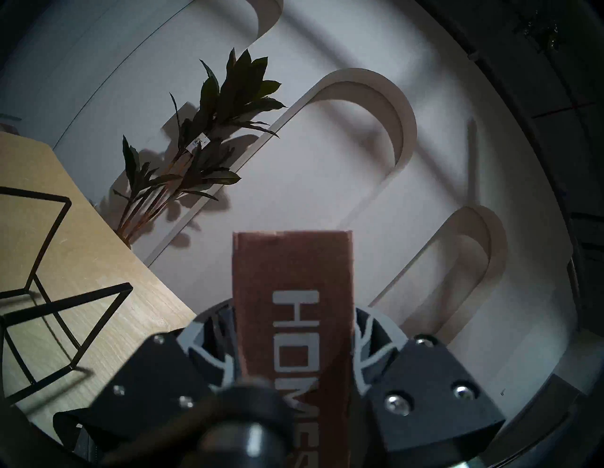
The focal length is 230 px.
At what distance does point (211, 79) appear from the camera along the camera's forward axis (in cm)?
104.7

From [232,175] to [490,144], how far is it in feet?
6.308

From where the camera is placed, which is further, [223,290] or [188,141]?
[223,290]

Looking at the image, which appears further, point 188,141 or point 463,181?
point 463,181

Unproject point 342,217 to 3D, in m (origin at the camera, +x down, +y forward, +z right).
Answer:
(-0.109, 1.669, 0.334)

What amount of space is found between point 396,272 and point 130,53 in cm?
256.5

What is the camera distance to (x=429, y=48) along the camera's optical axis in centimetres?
143.2

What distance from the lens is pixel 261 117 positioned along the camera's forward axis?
1.370 m

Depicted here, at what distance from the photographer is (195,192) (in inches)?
52.43

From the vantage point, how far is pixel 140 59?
1417mm

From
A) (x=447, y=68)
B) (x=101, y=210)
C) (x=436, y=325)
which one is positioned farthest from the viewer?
(x=436, y=325)

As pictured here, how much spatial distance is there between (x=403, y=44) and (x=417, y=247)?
4.804ft

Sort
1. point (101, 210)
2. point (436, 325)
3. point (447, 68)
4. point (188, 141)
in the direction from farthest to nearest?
point (436, 325) > point (447, 68) > point (101, 210) > point (188, 141)

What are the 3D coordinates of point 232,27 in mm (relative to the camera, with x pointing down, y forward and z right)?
(-1512, 1456, -475)

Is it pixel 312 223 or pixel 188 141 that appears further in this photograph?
pixel 312 223

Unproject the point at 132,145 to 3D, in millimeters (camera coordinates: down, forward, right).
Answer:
(-620, 1475, -1167)

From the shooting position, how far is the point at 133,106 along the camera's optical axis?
4.751ft

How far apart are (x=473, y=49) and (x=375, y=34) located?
87.3 centimetres

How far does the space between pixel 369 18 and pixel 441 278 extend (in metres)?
2.068

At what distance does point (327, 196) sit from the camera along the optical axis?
5.408 feet

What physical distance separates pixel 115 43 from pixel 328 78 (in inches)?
61.14

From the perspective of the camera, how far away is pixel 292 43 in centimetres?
134.1

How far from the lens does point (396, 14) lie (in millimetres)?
1385
